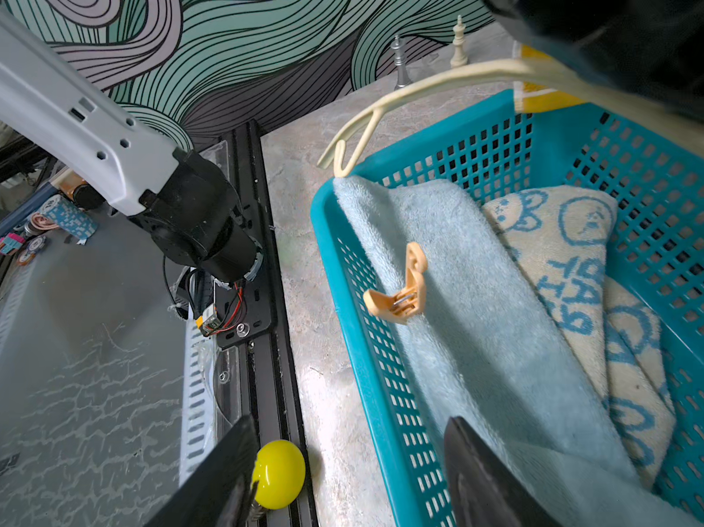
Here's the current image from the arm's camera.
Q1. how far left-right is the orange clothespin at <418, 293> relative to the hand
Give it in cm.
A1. Roughly 3.9 cm to the right.

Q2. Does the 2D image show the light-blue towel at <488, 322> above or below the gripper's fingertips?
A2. In the 2D image, the light-blue towel at <488, 322> is above the gripper's fingertips.

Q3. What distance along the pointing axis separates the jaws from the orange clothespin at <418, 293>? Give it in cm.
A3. Something like 7.6 cm.

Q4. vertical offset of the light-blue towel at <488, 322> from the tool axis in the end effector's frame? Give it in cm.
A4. It's 4.1 cm down.

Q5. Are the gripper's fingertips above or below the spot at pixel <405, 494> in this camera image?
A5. The gripper's fingertips appear above the spot at pixel <405, 494> in the camera image.

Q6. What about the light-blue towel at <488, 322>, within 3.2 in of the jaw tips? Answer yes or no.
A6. no

